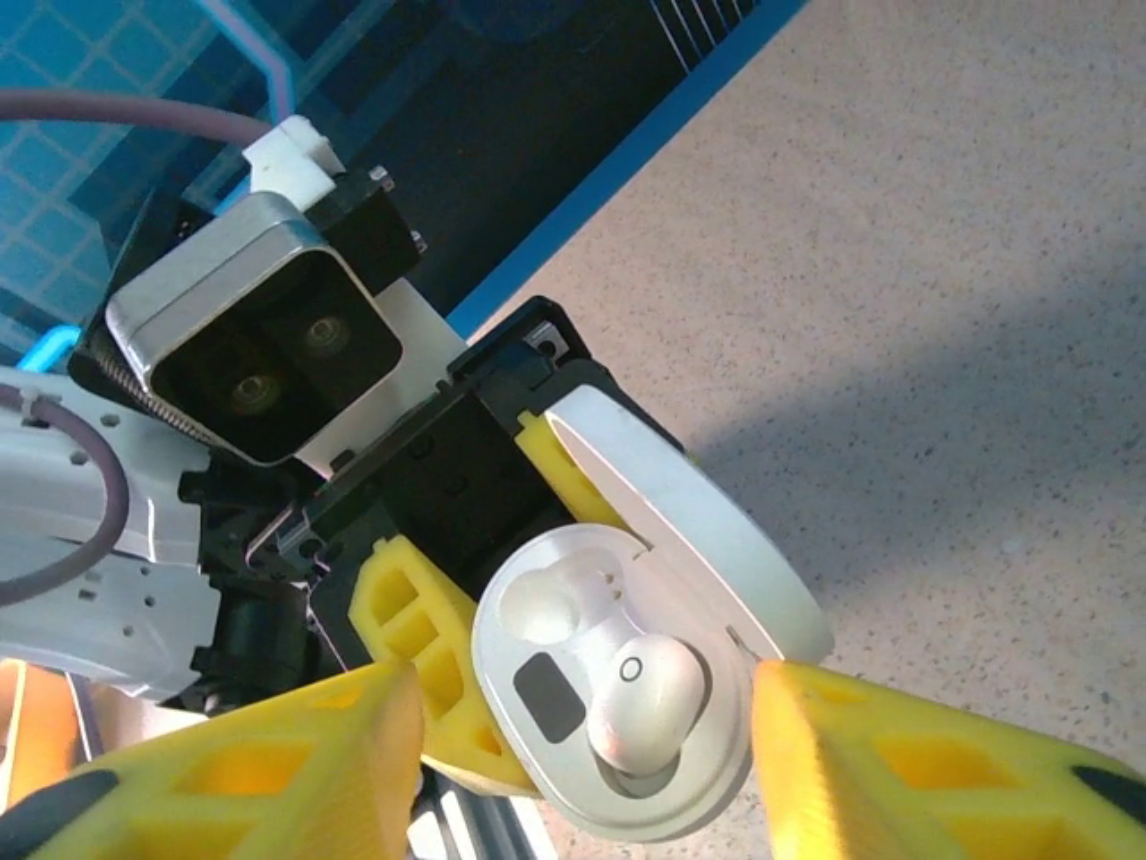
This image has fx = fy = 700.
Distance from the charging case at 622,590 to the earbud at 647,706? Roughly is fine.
24 mm

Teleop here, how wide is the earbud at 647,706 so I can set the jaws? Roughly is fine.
15 mm

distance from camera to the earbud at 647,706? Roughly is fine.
108 mm

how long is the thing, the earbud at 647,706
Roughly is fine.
22 mm

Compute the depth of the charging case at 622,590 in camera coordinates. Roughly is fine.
127 mm

